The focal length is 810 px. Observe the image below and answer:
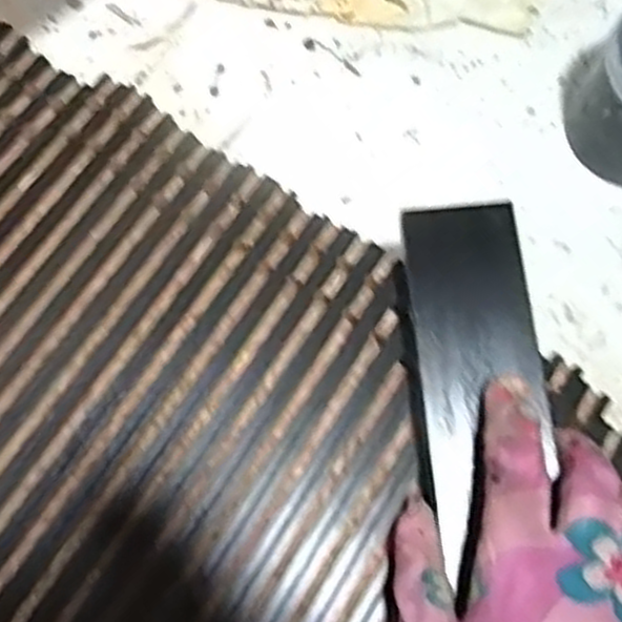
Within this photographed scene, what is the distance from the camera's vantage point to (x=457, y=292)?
36.4cm

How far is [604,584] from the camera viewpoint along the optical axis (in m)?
0.295

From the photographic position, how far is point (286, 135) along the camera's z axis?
455 mm

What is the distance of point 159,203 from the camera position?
38.4 cm

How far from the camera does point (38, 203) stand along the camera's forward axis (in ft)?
1.244

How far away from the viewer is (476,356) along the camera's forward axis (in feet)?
1.180

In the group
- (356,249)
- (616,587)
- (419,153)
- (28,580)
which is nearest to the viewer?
(616,587)

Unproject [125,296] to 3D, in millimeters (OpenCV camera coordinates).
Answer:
(-86, -7, 370)

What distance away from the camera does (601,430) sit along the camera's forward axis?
368mm

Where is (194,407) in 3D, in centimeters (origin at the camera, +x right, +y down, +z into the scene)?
(-5.1, 4.2, 35.9)

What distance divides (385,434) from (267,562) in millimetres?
73

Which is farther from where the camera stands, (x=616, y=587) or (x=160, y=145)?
(x=160, y=145)

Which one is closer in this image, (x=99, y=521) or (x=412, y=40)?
(x=99, y=521)

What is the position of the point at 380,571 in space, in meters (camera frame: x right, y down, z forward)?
(0.028, 0.105, 0.346)

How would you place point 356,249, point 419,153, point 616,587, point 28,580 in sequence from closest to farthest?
point 616,587 < point 28,580 < point 356,249 < point 419,153

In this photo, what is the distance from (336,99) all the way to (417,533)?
252 millimetres

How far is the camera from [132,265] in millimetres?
374

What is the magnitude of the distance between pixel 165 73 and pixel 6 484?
0.814 feet

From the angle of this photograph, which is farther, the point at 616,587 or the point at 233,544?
the point at 233,544

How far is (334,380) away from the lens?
36.9 cm

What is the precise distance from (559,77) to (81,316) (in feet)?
1.016

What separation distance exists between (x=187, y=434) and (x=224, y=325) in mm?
51

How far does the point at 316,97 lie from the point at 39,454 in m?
0.251
